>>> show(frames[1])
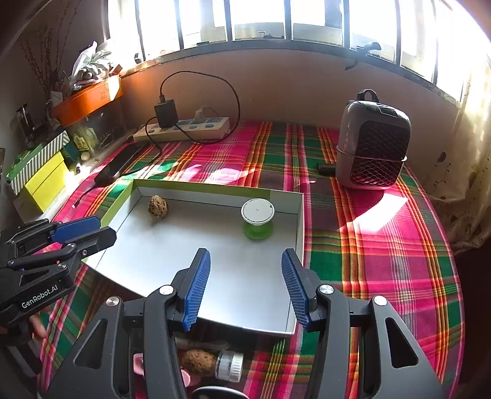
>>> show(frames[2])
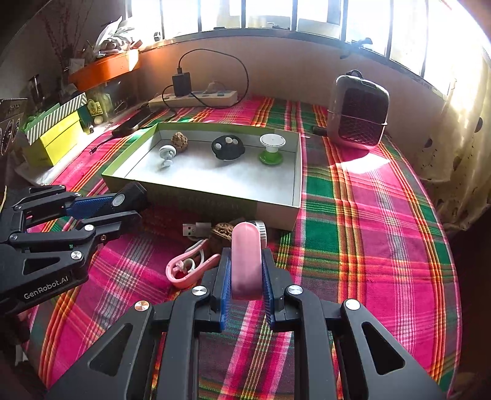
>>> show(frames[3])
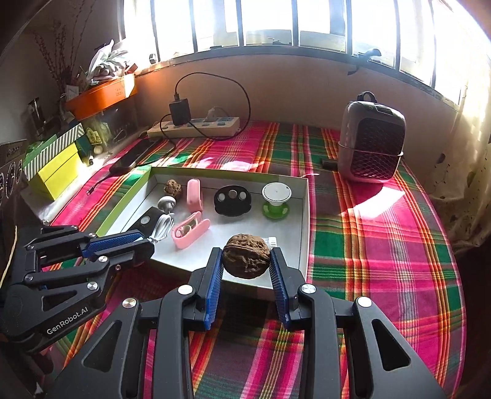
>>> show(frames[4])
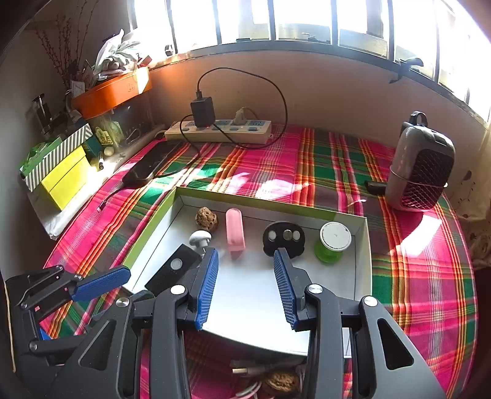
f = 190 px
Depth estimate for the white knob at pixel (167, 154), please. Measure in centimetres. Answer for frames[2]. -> 24.8 centimetres, roughly.
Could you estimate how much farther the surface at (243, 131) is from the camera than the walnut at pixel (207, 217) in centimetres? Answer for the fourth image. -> I'd say 16.1 centimetres.
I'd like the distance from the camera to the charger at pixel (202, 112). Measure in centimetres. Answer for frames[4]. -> 38.1 centimetres, roughly.
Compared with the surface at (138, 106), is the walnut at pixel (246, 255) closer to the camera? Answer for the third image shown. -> Yes.
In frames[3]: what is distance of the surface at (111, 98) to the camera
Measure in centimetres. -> 38.3 centimetres from the camera.
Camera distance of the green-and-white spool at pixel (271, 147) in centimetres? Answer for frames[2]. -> It's about 23.7 centimetres away.
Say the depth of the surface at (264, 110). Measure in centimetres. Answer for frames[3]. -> 47.2 centimetres, roughly.
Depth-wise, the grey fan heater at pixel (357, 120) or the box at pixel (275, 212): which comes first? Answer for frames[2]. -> I'd say the box.
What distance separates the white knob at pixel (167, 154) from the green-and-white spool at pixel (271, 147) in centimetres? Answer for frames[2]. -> Approximately 14.6 centimetres.
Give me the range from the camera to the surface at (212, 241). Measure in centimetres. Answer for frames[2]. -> Looks like 15.6 centimetres.
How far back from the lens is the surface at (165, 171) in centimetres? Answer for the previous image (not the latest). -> Estimated at 27.6 centimetres.
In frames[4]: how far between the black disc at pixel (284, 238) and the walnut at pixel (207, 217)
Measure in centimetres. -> Roughly 8.8 centimetres in a straight line.
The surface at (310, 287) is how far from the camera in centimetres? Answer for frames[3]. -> Estimated at 7.8 centimetres.
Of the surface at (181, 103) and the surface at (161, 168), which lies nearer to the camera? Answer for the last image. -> The surface at (161, 168) is the nearer one.
